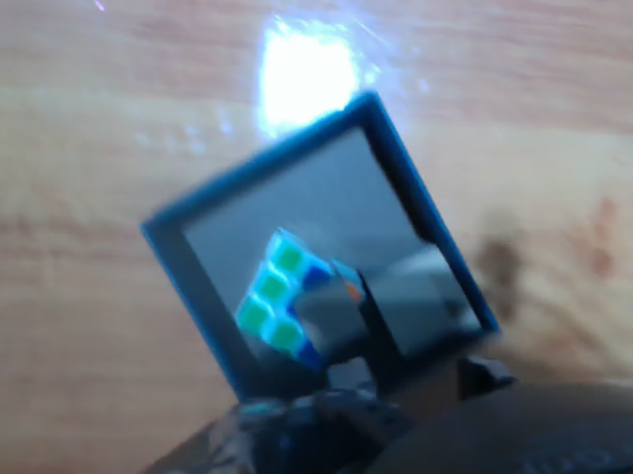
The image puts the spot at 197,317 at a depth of 322 mm.
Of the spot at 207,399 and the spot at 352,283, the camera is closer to the spot at 352,283.
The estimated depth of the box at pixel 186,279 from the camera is 354 mm.
